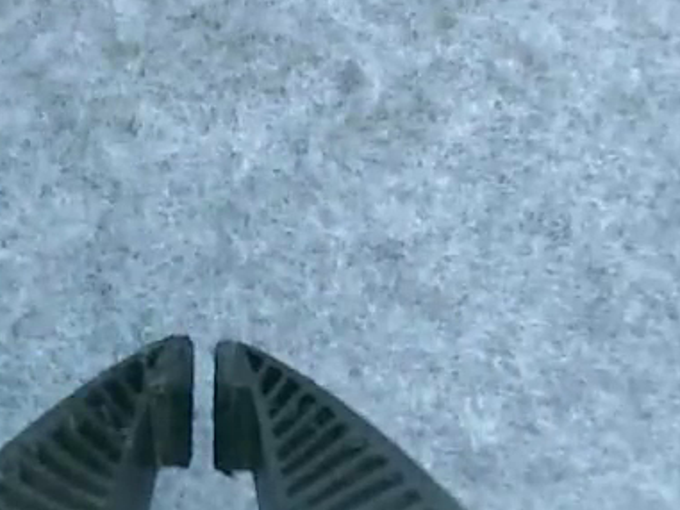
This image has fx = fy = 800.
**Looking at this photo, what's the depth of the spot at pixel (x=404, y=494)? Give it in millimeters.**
93 mm.

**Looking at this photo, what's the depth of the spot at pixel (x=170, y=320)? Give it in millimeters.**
140 mm.

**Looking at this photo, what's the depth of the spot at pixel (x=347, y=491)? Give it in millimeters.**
93 mm.

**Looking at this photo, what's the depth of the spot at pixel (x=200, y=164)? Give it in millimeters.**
143 mm.

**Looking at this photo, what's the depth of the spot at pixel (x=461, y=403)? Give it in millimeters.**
138 mm.

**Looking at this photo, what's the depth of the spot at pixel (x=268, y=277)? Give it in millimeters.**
141 mm.

